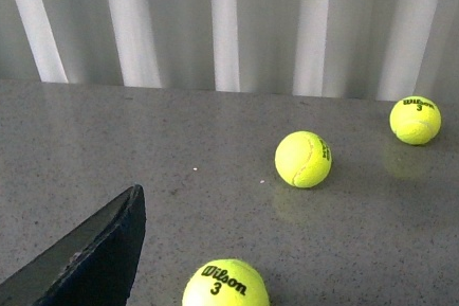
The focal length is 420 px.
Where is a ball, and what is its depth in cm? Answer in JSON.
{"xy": [225, 300], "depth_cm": 31.2}
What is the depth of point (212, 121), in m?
0.64
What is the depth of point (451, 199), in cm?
51.2
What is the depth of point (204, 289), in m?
0.32
